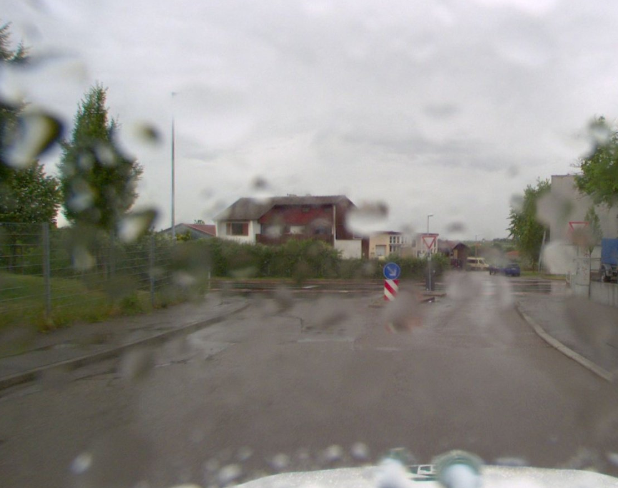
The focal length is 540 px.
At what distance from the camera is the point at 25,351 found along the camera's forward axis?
9.79m

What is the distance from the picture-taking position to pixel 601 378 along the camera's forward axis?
20.7 feet

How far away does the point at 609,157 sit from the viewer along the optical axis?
21937 millimetres

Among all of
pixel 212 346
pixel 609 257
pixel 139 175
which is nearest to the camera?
pixel 212 346

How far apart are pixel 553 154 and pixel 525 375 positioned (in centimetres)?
1664

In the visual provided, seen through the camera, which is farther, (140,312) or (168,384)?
(140,312)

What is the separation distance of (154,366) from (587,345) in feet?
23.5

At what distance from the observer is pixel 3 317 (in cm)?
1126

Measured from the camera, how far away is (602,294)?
15.7m

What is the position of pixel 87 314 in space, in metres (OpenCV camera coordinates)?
(-4.78, 1.60, 13.52)

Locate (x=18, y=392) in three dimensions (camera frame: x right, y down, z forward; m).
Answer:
(-3.42, 1.83, 7.50)

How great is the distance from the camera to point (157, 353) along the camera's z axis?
10288 millimetres

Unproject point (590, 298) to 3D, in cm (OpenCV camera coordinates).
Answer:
(988, 188, 1724)

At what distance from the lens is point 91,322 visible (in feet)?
44.2

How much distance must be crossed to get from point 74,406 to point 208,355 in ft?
11.4

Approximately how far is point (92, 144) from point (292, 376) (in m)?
14.0

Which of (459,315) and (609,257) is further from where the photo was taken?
(609,257)

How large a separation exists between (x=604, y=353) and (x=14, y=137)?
1247 cm

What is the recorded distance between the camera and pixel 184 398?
6644 millimetres

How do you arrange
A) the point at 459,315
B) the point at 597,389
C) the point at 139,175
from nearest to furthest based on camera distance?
1. the point at 597,389
2. the point at 459,315
3. the point at 139,175

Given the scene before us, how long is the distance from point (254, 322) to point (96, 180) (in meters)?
7.57

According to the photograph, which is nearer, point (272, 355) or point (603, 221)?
point (272, 355)

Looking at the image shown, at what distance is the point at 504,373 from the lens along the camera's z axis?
6.88 m
